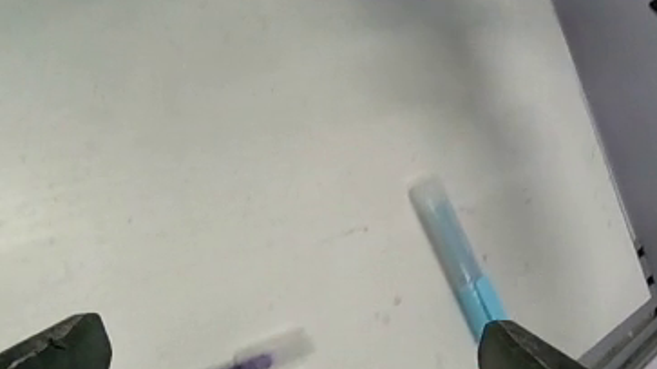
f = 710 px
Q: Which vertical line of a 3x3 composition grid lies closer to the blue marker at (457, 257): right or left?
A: right
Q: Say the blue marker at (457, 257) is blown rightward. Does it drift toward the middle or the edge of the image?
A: the edge
